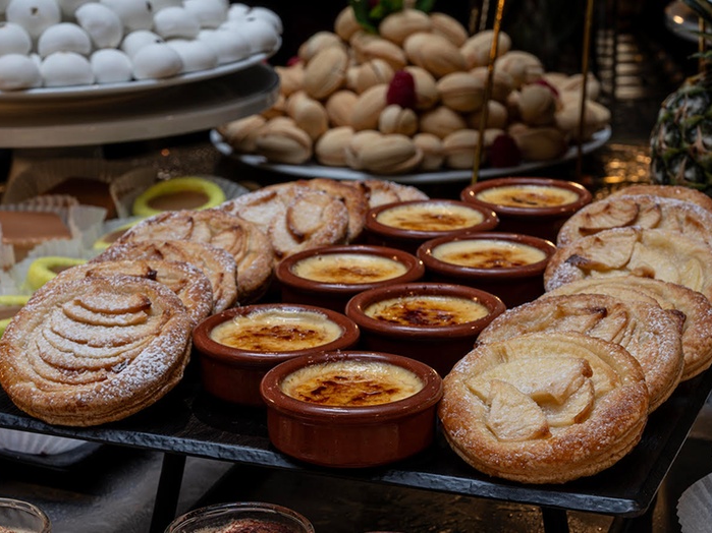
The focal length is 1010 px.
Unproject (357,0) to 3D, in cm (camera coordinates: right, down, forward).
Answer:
(0, -99, 375)

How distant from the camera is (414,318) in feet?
5.38

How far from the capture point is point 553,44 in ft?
16.1

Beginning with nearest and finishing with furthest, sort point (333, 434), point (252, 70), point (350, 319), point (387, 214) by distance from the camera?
point (333, 434) → point (350, 319) → point (387, 214) → point (252, 70)

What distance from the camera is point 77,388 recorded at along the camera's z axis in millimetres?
1428

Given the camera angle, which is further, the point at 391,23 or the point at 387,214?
the point at 391,23

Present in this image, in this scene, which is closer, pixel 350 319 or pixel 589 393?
pixel 589 393

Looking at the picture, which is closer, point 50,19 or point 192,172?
point 50,19

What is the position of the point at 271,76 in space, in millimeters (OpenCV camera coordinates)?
(-265, -595, 3163)

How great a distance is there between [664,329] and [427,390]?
38 cm

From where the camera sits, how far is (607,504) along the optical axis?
1.22 meters

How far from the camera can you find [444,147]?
11.2ft

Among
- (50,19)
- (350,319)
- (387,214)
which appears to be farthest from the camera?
(50,19)

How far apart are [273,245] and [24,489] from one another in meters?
0.65

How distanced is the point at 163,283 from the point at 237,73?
63.1 inches

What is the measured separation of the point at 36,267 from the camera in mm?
2342

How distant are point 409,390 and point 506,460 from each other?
7.3 inches

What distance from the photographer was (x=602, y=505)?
4.02ft

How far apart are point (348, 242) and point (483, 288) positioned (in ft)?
1.29

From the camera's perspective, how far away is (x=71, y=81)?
2.50 meters

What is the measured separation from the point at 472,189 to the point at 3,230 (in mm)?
1229

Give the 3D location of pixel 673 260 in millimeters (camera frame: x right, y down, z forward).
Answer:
(570, -10, 1829)

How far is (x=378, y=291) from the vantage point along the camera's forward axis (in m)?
1.71
